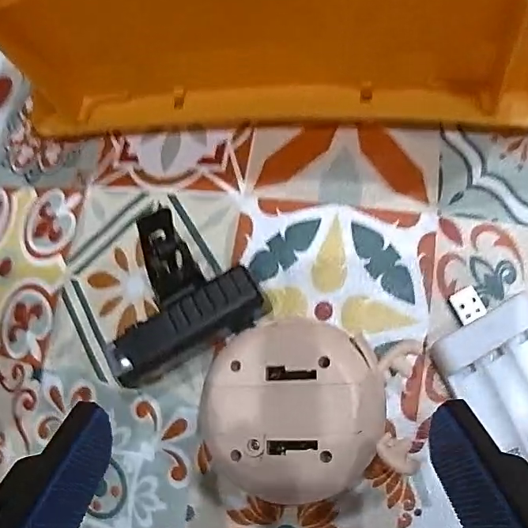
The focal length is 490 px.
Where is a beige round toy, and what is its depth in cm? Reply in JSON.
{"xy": [295, 393], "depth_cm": 17.1}
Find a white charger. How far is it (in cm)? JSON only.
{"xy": [501, 364], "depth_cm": 18.4}
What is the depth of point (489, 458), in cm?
8.7
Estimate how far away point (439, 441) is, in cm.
10.9
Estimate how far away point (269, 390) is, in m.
0.174
